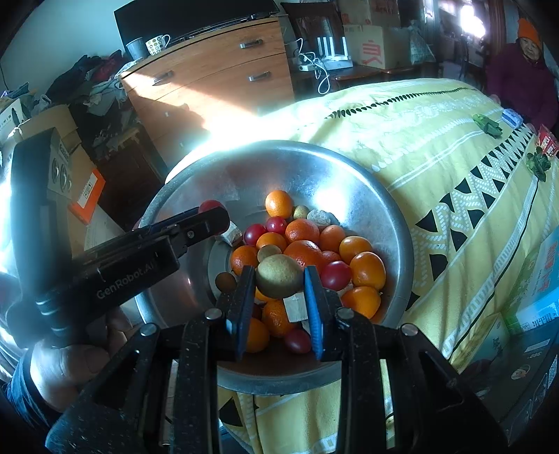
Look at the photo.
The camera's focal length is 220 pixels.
<question>The large steel bowl at (377, 196) — depth?</question>
<answer>~22.1 cm</answer>
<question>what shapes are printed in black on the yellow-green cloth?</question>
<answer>rows of black triangles</answer>
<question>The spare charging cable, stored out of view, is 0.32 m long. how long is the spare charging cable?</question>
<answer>The spare charging cable is 0.32 m long.</answer>
<question>What's the z-distance of the brown-green kiwi at (280, 276) from the camera?</question>
<answer>~10.4 cm</answer>
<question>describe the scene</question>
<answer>A black two-finger gripper holds a round brownish-green item over a metal bowl of red and orange produce in a cluttered room, with someone in an orange hat in the background.</answer>
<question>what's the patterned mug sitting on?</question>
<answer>It's on top of the wooden drawer unit.</answer>
